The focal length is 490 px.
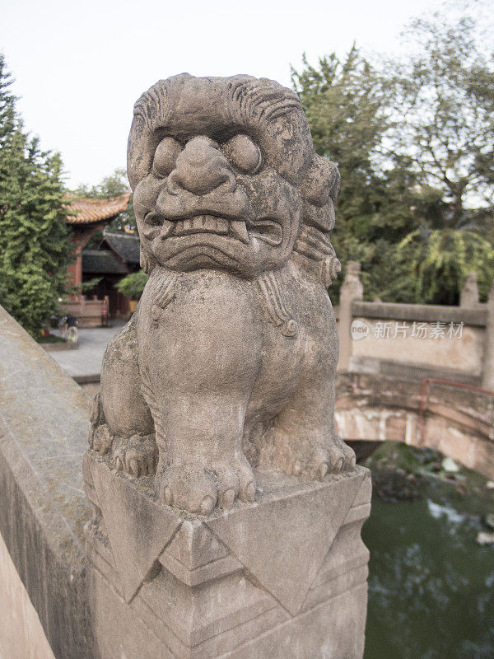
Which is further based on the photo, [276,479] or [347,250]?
[347,250]

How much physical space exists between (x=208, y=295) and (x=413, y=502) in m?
8.89

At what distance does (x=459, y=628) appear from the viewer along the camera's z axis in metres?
5.54

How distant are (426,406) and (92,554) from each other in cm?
626

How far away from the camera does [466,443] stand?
21.1 feet

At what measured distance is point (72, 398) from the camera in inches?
117

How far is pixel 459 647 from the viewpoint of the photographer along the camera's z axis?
5203 millimetres

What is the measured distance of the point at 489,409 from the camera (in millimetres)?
6219

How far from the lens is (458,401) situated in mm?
6590

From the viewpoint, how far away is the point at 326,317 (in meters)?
1.46

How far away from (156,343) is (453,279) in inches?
468

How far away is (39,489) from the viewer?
202 centimetres

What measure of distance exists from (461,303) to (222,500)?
10.3 m

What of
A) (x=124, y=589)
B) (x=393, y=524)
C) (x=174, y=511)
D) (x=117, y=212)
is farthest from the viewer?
(x=117, y=212)

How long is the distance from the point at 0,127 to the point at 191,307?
11501 millimetres

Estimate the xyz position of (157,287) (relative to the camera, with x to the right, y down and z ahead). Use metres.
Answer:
(-0.24, -0.11, 1.29)

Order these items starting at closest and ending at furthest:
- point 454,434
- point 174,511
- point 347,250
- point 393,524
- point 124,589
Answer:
point 174,511
point 124,589
point 454,434
point 393,524
point 347,250

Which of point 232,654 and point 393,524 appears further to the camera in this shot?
point 393,524

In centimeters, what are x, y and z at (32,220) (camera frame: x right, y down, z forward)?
(-440, -224, 1004)

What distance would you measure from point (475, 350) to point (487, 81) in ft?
24.1

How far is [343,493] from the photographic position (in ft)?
4.81

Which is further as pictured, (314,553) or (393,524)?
(393,524)

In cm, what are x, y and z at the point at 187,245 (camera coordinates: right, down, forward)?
(-15, -21, 122)
